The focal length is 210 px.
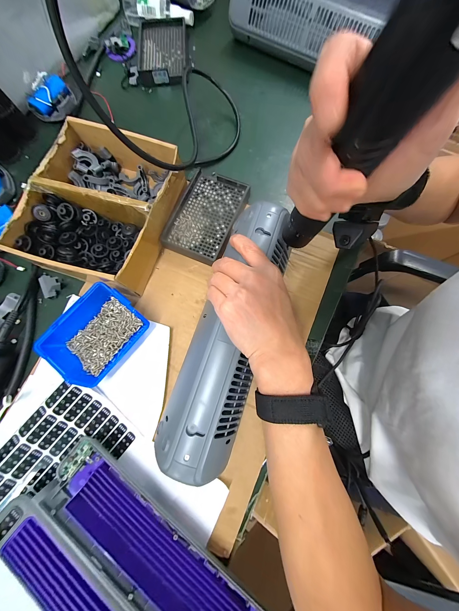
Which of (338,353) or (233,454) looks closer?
(233,454)

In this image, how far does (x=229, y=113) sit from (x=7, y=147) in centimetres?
38.3

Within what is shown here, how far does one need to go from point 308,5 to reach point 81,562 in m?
0.804

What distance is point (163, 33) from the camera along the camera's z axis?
15.96 inches

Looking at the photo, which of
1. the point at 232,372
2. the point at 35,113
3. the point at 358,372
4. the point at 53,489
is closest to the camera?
the point at 232,372

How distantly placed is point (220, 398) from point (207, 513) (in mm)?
153

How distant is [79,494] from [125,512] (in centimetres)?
5.6

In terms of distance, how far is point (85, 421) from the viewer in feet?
0.863

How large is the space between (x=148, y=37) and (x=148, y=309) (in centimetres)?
53.6

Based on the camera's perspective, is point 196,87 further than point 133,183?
Yes

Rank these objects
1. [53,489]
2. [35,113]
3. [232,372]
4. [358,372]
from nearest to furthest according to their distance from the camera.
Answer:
[232,372] < [53,489] < [358,372] < [35,113]

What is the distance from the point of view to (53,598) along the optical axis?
0.203 m

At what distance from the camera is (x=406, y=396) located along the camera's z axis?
7.99 inches

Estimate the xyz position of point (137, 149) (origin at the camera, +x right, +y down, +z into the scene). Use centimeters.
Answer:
(-9.6, -16.2, 21.7)

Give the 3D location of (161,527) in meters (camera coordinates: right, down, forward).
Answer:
(-0.077, 0.251, 0.235)

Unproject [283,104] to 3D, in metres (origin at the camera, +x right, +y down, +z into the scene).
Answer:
(0.100, -0.374, 0.387)

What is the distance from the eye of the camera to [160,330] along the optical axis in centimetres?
29.3

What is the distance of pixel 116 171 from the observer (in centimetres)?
33.9

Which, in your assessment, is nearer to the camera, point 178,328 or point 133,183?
point 178,328

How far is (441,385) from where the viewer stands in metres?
0.171

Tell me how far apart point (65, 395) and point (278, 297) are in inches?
11.04

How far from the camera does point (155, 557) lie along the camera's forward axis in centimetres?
23.0

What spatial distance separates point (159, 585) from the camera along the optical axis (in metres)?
0.217
